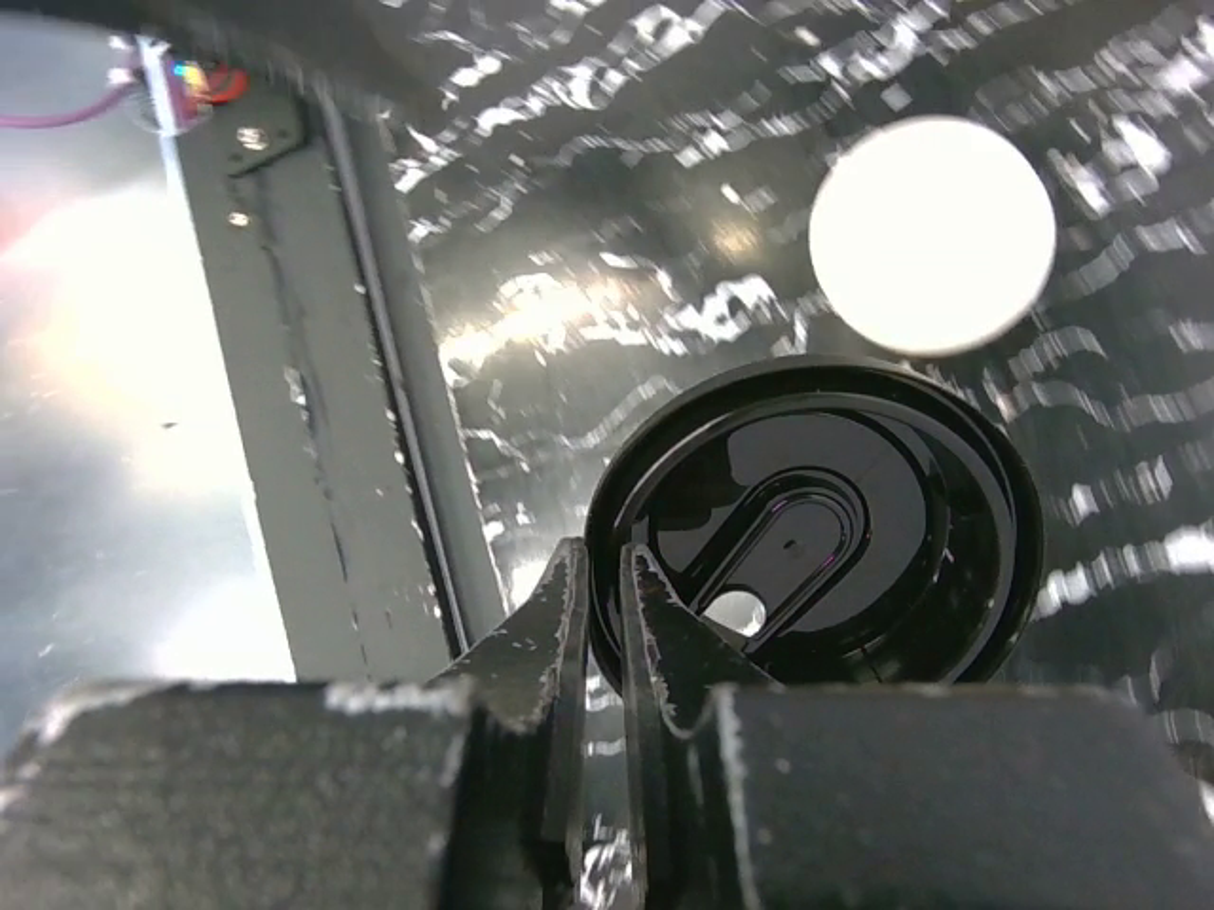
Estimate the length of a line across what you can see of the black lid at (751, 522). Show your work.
True span ≈ 8.6 cm
Edge pixels: (586, 525), (1040, 517)
Span in the image = √((1040 - 586)² + (525 - 517)²) = 454 px
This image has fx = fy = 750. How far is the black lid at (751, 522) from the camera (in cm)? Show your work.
Distance from the camera = focal length × true span / span in the image = 750 × 8.6 / 454 = 14.2 cm
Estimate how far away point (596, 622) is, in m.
0.144
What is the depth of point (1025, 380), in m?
0.366
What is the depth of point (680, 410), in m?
0.138
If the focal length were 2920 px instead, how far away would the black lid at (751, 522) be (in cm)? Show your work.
Distance from the camera = focal length × true span / span in the image = 2920 × 8.6 / 454 = 55.3 cm
